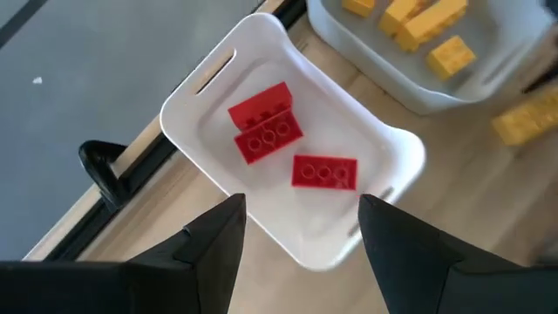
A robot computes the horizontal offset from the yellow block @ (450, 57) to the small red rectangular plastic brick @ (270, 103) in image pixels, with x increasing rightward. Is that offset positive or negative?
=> negative
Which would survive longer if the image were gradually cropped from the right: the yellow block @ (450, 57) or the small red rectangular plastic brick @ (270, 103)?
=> the small red rectangular plastic brick
